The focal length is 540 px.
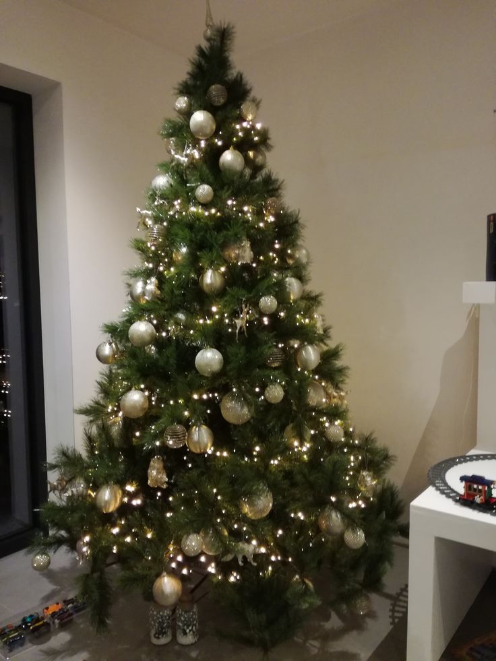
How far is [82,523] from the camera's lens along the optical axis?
1.68 metres

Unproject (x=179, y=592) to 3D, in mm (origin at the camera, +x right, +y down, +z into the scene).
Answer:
(-194, 744, 1535)

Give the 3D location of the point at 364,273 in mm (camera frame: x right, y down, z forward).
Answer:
(532, -260, 2461)

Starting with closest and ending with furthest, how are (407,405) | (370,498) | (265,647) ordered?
1. (265,647)
2. (370,498)
3. (407,405)

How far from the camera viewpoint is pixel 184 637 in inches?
68.0

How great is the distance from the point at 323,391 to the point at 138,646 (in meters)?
1.01

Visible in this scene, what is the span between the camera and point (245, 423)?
1.68 meters

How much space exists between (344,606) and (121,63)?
7.94 ft

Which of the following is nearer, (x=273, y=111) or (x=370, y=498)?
(x=370, y=498)

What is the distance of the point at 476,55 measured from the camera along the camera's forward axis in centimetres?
209

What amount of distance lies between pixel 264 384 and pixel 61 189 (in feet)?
4.38

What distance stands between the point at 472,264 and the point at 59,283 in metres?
1.74

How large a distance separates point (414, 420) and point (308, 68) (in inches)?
66.7

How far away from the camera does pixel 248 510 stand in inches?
60.7

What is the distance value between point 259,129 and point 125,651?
174cm

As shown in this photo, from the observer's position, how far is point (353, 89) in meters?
2.42

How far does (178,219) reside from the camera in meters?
1.71

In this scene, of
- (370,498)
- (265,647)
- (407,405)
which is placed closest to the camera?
(265,647)

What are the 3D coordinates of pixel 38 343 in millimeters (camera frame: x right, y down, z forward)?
(-960, 59, 2482)

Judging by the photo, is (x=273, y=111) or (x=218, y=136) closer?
(x=218, y=136)

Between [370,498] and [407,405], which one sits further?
[407,405]

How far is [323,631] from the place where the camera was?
5.83 feet

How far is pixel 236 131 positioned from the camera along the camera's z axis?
1776mm
